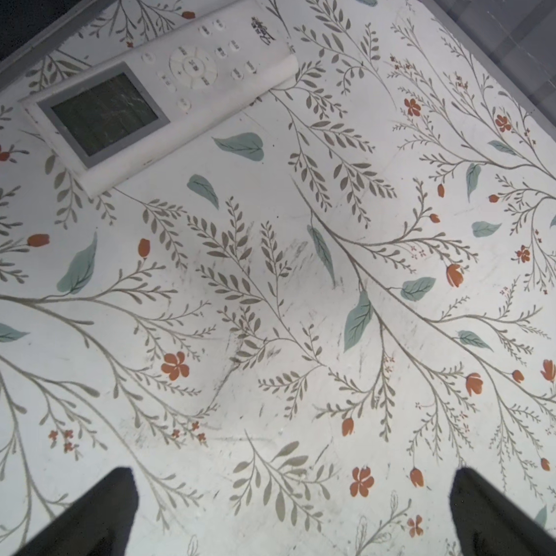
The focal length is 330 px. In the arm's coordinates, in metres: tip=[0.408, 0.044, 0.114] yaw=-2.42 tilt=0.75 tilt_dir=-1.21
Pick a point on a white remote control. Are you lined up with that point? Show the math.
White remote control: at (129, 109)
Going straight down, the gripper lands at: (237, 431)
Error right in the picture ≈ -0.068 m
Error up in the picture ≈ 0.160 m
Picture right, in the arm's axes = (cos(yaw), sin(yaw)) = (cos(-2.42), sin(-2.42)) = (-0.751, -0.661)
Picture up, in the arm's axes = (-sin(yaw), cos(yaw)) = (0.661, -0.751)
Move = error right * picture right + error up * picture up = -0.068 * (-0.751, -0.661) + 0.160 * (0.661, -0.751) = (0.157, -0.075) m
Target = tip + move = (0.408, 0.044) + (0.157, -0.075) = (0.565, -0.031) m
Length of the move = sqrt(0.157^2 + (-0.075)^2) = 0.174 m
Lined up (within 0.02 m)? 0.174 >= 0.02, so no
